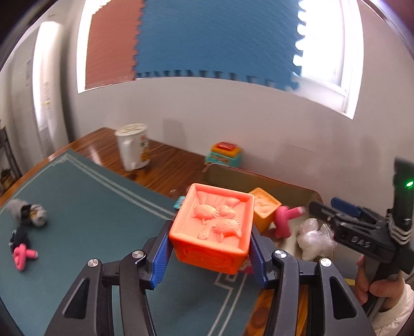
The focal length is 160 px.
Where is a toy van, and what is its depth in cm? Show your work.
Position in the image: (224, 155)
Edge pixels: (209, 152), (242, 156)
Size in the image = sqrt((242 - 209)^2 + (156 - 152)^2) = 33 px
Actual size ≈ 8.2 cm
Distance = focal length * actual size / size in the image = 160 * 8.2 / 33 = 39.8 cm
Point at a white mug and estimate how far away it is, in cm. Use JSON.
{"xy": [133, 147], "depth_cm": 34.6}
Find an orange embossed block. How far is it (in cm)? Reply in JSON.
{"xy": [215, 224], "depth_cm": 10.2}
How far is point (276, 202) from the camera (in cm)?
24.7
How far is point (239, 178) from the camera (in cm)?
32.4
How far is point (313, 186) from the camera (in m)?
0.337
